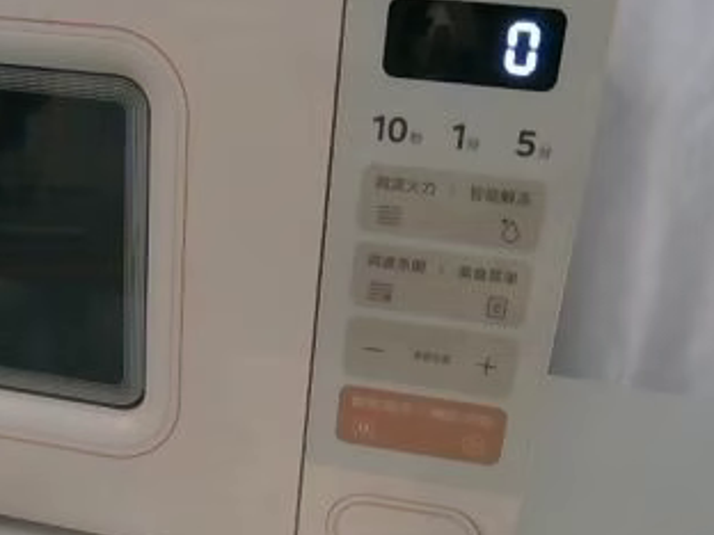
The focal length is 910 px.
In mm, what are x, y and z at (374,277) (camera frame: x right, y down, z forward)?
(5, 4, 305)

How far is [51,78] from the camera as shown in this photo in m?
0.303

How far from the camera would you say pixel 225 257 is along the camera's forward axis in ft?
1.024

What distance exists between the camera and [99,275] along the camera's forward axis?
1.071ft

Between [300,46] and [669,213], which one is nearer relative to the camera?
[300,46]

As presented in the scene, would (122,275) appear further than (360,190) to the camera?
Yes

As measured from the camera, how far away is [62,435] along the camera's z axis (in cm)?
34.3

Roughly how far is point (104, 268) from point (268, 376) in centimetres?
7.2

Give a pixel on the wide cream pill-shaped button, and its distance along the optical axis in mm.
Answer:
[406,531], 333 mm

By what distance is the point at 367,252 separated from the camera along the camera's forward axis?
0.994ft

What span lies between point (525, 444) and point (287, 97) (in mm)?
143

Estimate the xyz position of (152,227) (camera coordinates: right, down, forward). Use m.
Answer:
(-0.073, -0.014, 0.315)

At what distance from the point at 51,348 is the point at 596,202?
425 millimetres

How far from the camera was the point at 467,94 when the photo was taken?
0.934 feet

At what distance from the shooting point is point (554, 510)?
1.438 ft

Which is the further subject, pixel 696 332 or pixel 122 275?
pixel 696 332

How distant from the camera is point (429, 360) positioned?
12.25 inches

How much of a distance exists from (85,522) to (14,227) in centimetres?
12.4
